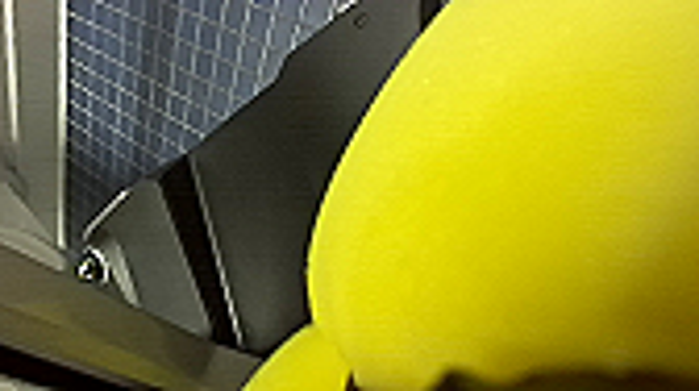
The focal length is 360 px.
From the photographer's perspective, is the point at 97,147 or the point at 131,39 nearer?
the point at 131,39

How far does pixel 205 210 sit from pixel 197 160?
0.06 meters

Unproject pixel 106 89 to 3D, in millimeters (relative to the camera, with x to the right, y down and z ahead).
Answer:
(-544, -255, 843)

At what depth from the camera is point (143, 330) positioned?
191 mm

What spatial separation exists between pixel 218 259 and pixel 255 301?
0.07 m

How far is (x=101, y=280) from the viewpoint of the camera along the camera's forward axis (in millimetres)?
474

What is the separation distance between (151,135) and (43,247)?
0.31 meters

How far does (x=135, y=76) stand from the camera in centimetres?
78.7

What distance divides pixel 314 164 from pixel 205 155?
19.4 centimetres

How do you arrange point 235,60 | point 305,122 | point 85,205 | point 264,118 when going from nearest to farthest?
point 305,122, point 264,118, point 235,60, point 85,205

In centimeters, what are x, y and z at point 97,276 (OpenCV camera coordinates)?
(-31.5, 10.2, 47.2)

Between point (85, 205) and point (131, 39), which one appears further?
point (85, 205)

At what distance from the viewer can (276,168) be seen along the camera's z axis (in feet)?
1.19

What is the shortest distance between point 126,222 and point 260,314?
0.689 ft

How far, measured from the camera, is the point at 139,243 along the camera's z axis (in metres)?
0.44

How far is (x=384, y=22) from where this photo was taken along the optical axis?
0.785 ft

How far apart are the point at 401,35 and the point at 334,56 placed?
52mm

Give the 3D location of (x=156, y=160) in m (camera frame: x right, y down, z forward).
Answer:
(-0.417, -0.088, 0.824)

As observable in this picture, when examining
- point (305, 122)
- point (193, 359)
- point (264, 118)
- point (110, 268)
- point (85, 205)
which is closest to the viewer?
point (193, 359)

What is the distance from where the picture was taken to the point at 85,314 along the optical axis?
0.18 meters

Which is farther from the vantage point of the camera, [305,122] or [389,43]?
[305,122]

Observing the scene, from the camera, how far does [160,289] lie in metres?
0.43

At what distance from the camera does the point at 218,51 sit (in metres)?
0.67
